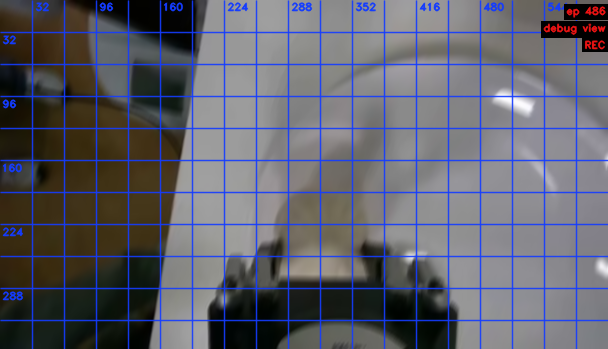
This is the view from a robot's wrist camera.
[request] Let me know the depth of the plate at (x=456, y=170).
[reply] 26.9 centimetres or so.
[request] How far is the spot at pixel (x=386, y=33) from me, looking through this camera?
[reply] 27.9 centimetres.
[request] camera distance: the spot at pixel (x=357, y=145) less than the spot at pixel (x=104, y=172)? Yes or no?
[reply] yes
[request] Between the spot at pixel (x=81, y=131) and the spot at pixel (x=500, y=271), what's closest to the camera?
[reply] The spot at pixel (x=500, y=271) sits closer.
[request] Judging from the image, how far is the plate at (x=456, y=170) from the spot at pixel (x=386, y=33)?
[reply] ~13.7 centimetres
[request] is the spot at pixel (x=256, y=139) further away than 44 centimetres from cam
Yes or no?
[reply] no
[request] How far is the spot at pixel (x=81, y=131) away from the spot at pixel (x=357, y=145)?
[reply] I'd say 131.9 centimetres.
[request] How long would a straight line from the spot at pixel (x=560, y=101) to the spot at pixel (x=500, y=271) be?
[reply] They're about 14.7 centimetres apart.
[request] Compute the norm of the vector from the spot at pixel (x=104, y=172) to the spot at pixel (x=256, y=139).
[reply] My estimate is 115.6 centimetres.
